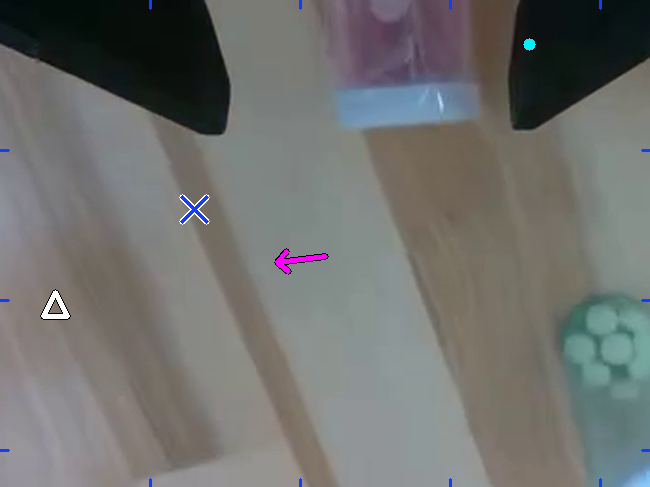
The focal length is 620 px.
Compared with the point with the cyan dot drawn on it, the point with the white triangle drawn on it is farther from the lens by 76 millimeters.
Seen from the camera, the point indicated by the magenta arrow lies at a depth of 143 millimeters.
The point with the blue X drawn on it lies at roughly 145 millimeters from the camera.
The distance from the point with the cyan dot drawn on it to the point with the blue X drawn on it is 86 millimeters.
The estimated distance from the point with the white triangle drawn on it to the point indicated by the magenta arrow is 58 millimeters.
